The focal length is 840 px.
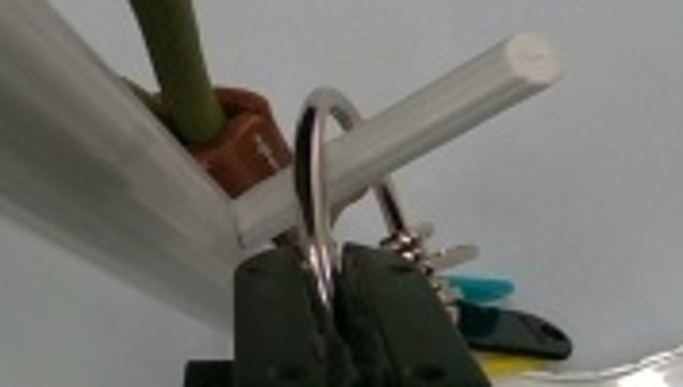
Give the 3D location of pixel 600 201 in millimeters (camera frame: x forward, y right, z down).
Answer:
(258, 76, 3)

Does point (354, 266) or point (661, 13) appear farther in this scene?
point (661, 13)

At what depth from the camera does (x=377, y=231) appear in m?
0.266

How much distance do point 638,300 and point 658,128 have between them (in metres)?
0.053

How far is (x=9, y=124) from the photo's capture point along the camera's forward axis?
7.0 centimetres

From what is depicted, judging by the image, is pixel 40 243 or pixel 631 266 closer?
pixel 631 266

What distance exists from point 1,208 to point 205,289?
3.4 centimetres

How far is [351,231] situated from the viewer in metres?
0.267

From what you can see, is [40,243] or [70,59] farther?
[40,243]

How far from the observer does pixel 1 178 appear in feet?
0.248

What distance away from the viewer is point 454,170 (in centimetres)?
26.9

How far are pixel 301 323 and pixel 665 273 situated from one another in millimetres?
186

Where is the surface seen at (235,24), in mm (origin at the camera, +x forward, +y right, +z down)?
(298, -38, -59)

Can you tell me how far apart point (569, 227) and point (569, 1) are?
0.074 m

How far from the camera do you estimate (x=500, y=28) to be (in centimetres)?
28.0

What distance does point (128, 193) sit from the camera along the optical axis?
0.092 meters

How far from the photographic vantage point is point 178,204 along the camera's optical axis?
0.104 metres

